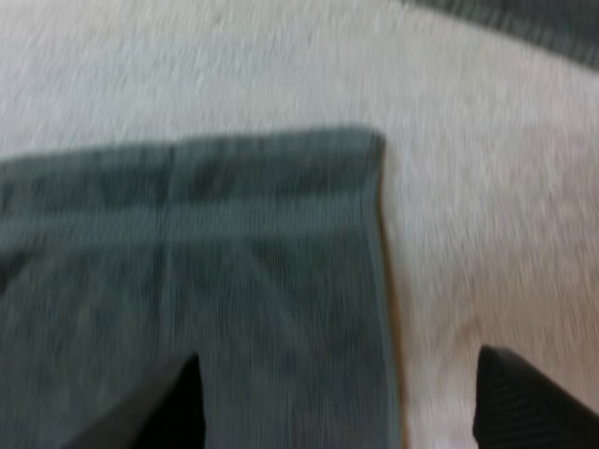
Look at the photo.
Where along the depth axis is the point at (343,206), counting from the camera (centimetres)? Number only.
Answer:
31.3
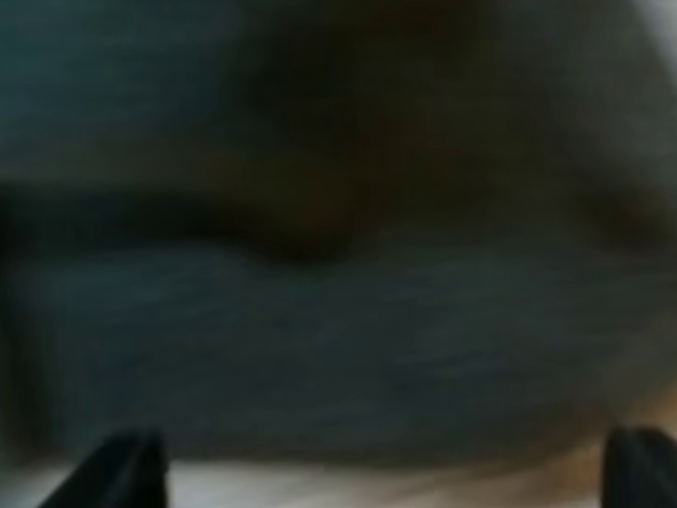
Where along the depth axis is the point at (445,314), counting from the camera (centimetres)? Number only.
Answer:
20.9
